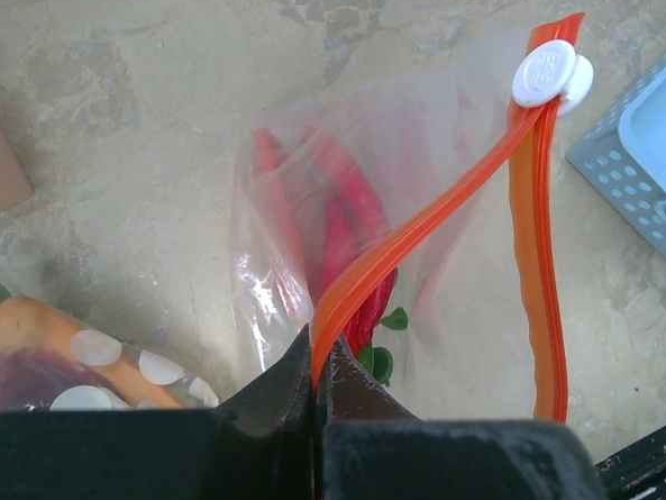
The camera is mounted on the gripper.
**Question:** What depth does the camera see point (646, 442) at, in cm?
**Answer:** Approximately 33.3cm

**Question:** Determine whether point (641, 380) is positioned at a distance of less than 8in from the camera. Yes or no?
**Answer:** No

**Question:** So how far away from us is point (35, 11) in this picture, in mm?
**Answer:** Approximately 348mm

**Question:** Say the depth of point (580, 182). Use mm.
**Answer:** Approximately 342mm

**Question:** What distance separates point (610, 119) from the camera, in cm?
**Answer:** Approximately 29.8cm

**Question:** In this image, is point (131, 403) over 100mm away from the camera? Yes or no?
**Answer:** Yes

